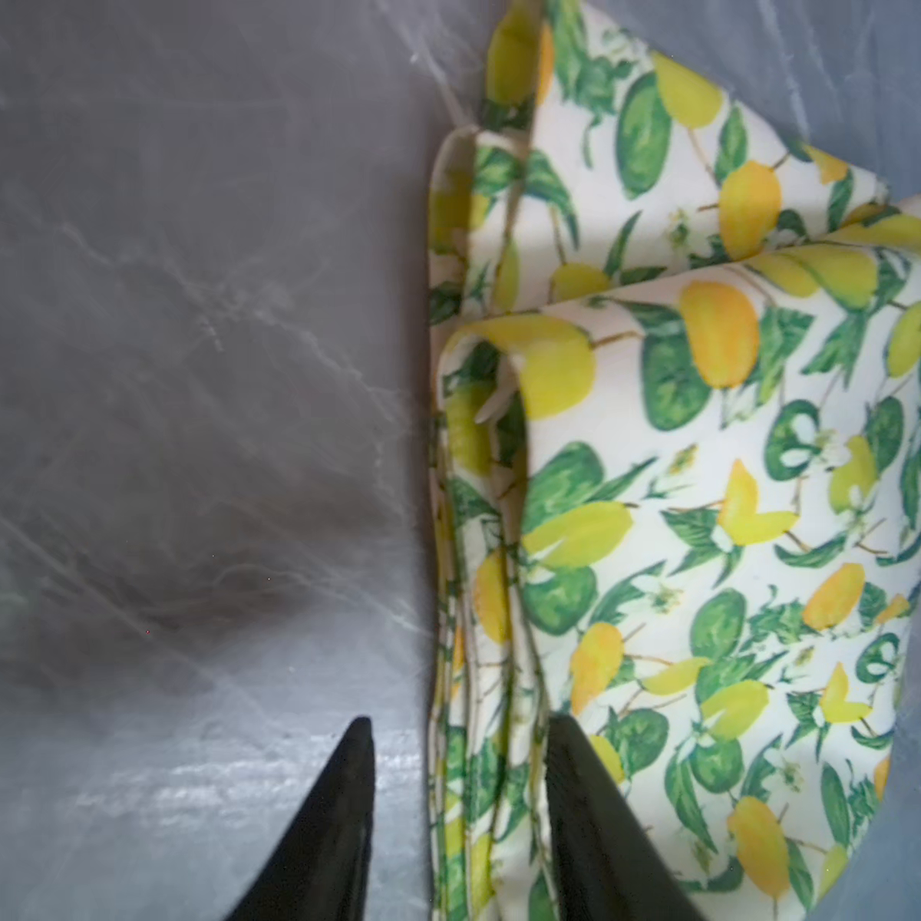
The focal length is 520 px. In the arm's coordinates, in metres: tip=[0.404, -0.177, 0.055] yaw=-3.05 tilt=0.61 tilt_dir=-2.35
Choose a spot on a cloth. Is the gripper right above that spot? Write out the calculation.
Cloth: at (690, 414)
Where the gripper would land: (388, 660)
Error right in the image ~ 0.046 m
Error up in the image ~ 0.057 m
Image right, in the arm's axes = (cos(yaw), sin(yaw)) = (cos(-3.05), sin(-3.05)) = (-0.996, -0.091)
Image up, in the arm's axes = (-sin(yaw), cos(yaw)) = (0.091, -0.996)
Move = error right * image right + error up * image up = 0.046 * (-0.996, -0.091) + 0.057 * (0.091, -0.996) = (-0.041, -0.061) m
New position = tip + move = (0.404, -0.177) + (-0.041, -0.061) = (0.363, -0.238) m
Distance to move = sqrt((-0.041)**2 + (-0.061)**2) = 0.073 m
Lined up (within 0.02 m)? 0.073 >= 0.02, so no
